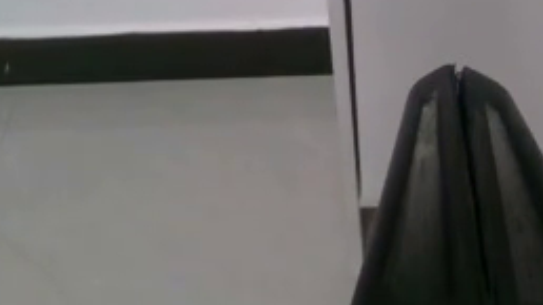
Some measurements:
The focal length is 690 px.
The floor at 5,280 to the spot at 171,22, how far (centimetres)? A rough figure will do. 28 cm
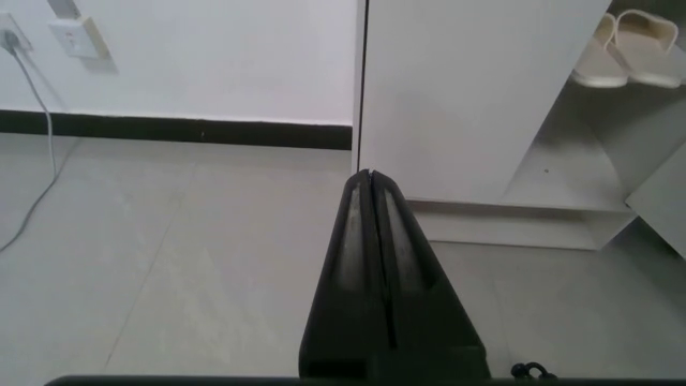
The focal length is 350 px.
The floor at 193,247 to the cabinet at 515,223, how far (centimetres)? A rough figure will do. 64 cm
